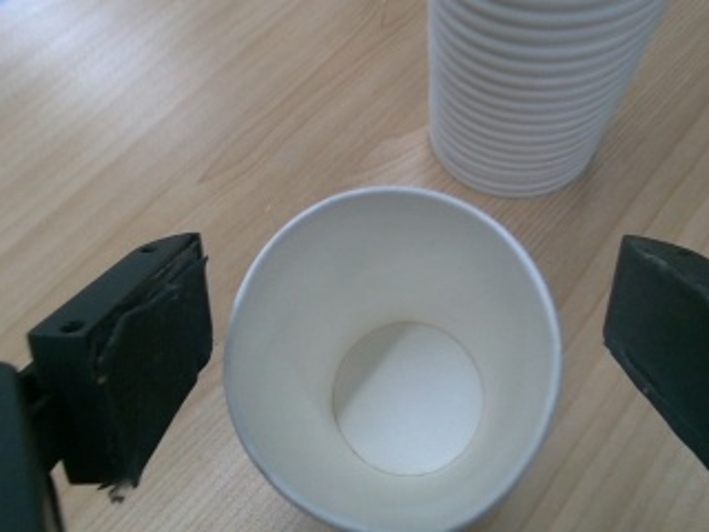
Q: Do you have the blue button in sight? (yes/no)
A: No
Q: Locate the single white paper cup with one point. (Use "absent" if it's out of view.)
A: <393, 360>
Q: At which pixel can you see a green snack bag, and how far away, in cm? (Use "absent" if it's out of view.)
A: absent
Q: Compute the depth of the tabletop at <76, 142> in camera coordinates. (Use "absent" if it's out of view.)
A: 25 cm
